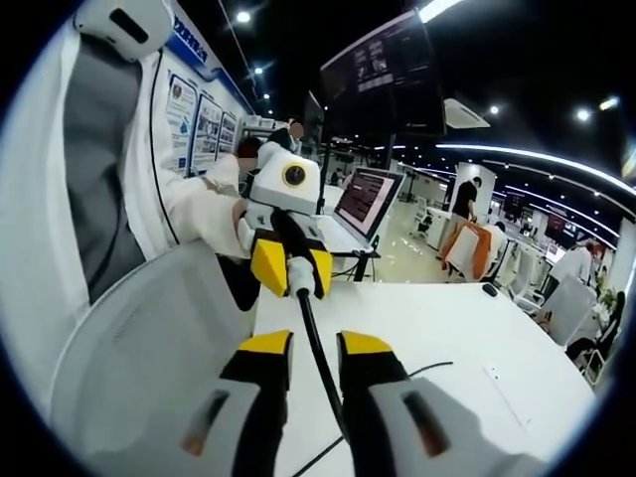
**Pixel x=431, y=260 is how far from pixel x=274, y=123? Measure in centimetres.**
419.9

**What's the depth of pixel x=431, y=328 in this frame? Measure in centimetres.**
51.1

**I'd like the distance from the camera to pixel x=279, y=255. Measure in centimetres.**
17.9

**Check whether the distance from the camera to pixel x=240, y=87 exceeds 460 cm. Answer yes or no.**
no

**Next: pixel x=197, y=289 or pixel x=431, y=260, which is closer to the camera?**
pixel x=197, y=289

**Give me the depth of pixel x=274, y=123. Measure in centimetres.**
408.1

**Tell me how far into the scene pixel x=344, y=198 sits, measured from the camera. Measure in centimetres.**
85.7

